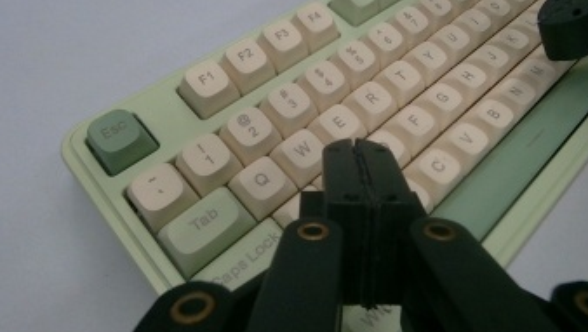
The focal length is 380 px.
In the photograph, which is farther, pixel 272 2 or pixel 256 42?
pixel 272 2

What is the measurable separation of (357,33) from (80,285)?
0.154 metres

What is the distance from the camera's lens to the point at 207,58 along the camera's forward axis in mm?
161

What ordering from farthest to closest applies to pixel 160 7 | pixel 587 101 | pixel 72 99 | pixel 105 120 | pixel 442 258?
1. pixel 160 7
2. pixel 72 99
3. pixel 587 101
4. pixel 105 120
5. pixel 442 258

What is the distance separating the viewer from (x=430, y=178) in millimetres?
134

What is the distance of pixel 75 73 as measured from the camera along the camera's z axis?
19.8cm

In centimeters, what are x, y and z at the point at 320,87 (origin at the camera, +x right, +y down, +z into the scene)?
(1.1, -3.1, 14.9)

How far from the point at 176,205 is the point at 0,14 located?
18.9 centimetres

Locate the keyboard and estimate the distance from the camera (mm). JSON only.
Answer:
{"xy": [293, 101], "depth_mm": 145}

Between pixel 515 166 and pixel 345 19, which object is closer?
pixel 515 166

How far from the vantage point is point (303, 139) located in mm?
140

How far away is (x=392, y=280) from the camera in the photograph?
0.245 feet

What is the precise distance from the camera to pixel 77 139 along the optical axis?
5.52 inches

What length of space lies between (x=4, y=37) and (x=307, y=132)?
18.7 cm

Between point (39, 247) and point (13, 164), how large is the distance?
4.5 centimetres

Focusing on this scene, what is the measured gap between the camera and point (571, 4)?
0.440ft

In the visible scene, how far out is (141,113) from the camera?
0.147 metres

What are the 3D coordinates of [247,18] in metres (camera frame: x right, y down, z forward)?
(-0.027, -0.087, 0.221)
